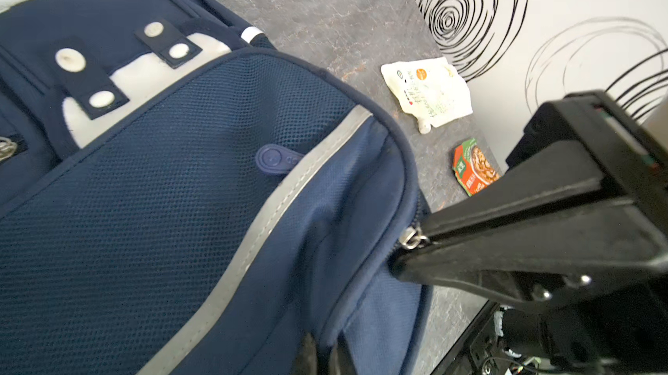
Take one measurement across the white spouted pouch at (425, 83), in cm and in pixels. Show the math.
Physical size ~ 13.6 cm
Edges: (416, 60), (443, 123)
Size in the image = sqrt((443 - 416)**2 + (123 - 60)**2) = 69 px
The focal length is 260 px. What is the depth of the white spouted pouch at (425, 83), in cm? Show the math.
Depth = focal length * physical size / size in the image = 260 * 13.6 / 69 = 51.2 cm
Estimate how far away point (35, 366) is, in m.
0.104
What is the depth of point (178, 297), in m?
0.115
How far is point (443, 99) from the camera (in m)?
0.538
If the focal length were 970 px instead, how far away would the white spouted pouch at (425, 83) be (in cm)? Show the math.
Depth = focal length * physical size / size in the image = 970 * 13.6 / 69 = 191.2 cm
